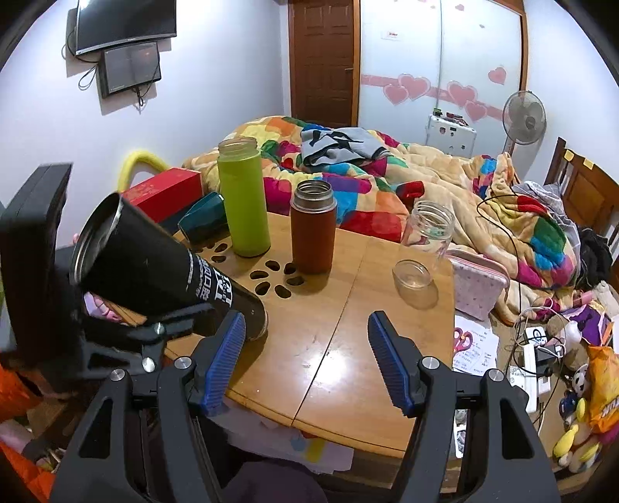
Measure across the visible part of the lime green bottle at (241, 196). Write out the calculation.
Physical size ≈ 5.9 cm
Edge pixels: (224, 199), (265, 194)
Size in the image = sqrt((265 - 224)^2 + (199 - 194)^2) = 41 px
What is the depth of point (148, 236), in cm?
11.9
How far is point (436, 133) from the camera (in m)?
1.363
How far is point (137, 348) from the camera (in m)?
0.110
